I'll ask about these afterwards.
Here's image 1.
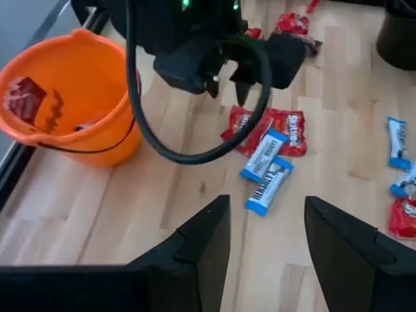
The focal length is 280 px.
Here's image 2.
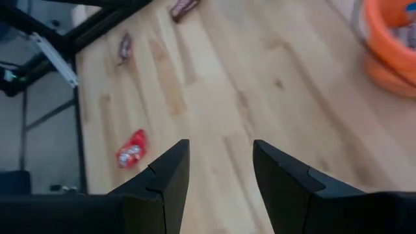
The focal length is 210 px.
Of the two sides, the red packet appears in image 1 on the left.
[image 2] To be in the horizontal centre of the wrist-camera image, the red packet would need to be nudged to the right.
